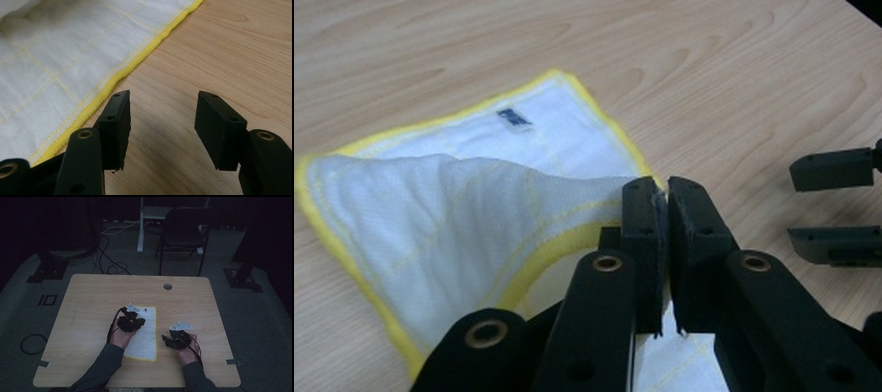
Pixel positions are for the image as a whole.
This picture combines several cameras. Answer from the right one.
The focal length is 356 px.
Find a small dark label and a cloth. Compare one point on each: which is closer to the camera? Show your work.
Small dark label: pixel (513, 120), depth ≈ 21.0 cm
Cloth: pixel (445, 227), depth ≈ 16.3 cm
Comparison: 16.3 < 21.0
Closer to the camera: cloth
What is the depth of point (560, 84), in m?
0.23
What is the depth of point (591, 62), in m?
0.25
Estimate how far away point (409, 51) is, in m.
0.22
